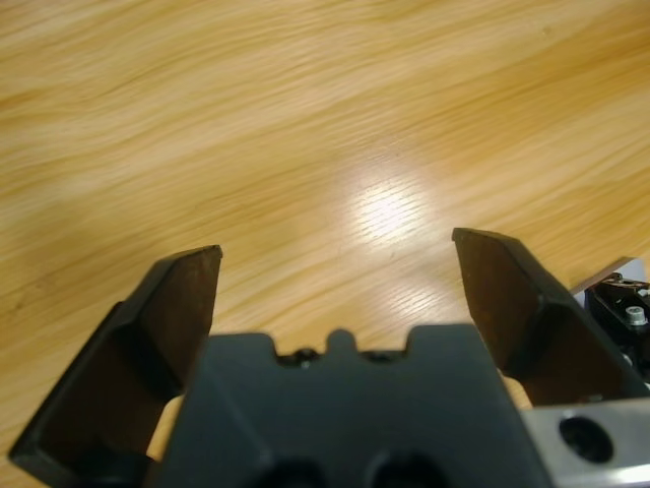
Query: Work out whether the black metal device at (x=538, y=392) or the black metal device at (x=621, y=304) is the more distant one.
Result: The black metal device at (x=621, y=304), by depth.
